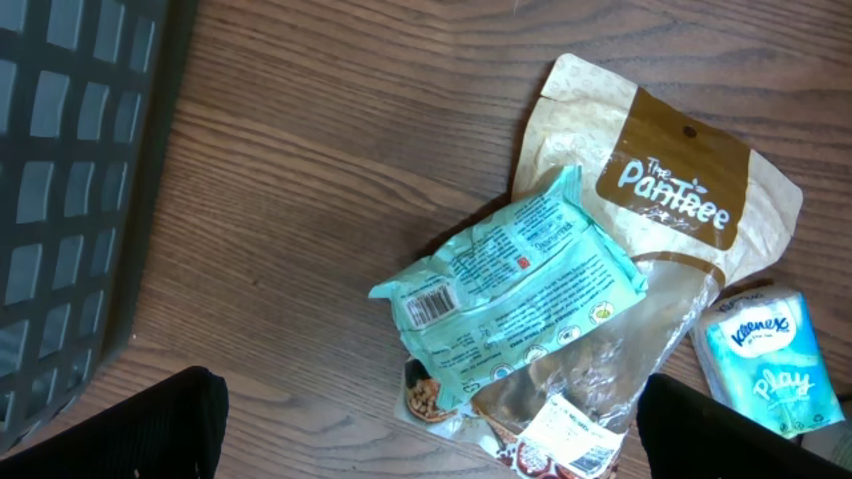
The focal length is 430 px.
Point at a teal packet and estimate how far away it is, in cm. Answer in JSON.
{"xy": [530, 277], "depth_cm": 21.4}
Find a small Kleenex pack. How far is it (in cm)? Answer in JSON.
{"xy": [752, 333], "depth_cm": 22.1}
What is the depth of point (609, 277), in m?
0.203
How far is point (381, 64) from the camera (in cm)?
25.0
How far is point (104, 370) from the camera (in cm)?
30.3
